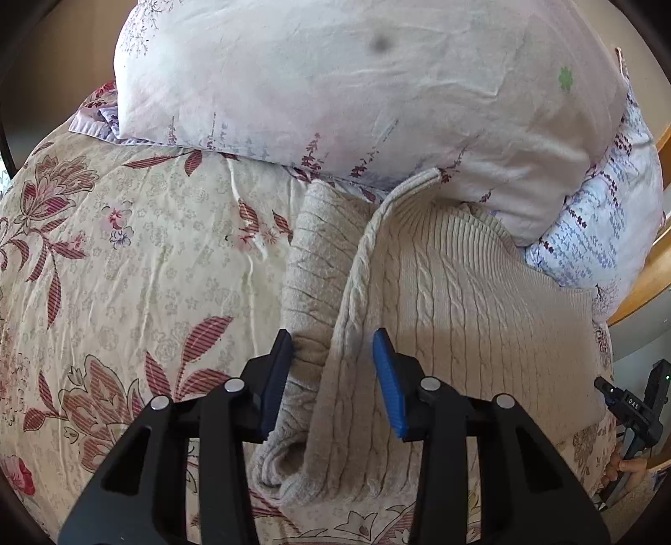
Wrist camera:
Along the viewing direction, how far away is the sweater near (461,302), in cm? Around 17.0 centimetres
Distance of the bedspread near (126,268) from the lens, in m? Around 0.121 metres
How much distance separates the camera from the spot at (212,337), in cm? Around 12.5 centimetres
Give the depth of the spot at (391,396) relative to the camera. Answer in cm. Around 8.1 centimetres
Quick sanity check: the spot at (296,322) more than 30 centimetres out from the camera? No
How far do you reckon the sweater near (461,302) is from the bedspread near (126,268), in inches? Around 8.9 inches
